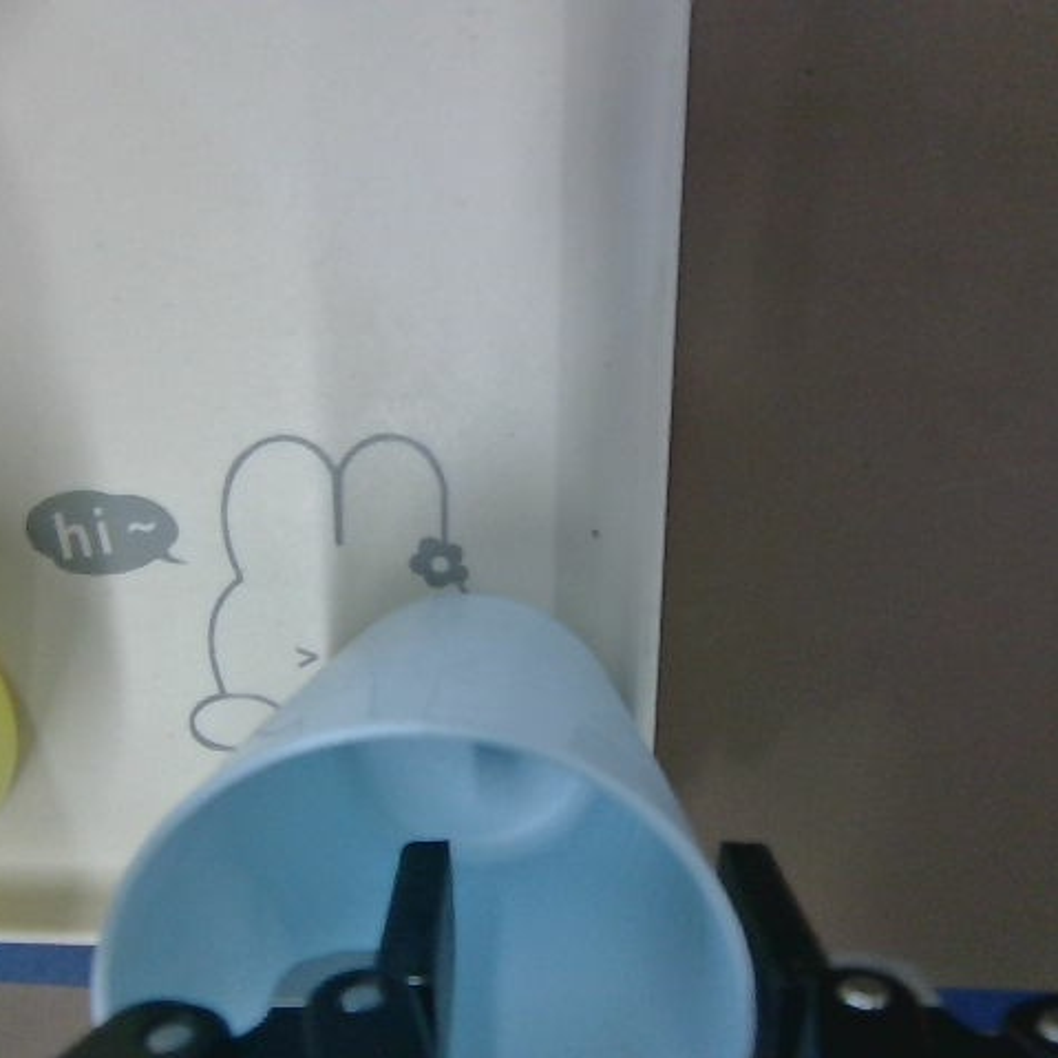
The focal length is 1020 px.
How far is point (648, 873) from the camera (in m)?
0.163
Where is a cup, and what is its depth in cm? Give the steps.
Location: (467, 727)
Edges: (162, 827), (688, 827)
Size in the image = 688 - 162 = 526 px
Actual size ≈ 6.0 cm
Depth = focal length · actual size / size in the image = 1020 · 6.0 / 526 = 11.6 cm
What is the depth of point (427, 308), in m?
0.180
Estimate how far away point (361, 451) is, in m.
0.187
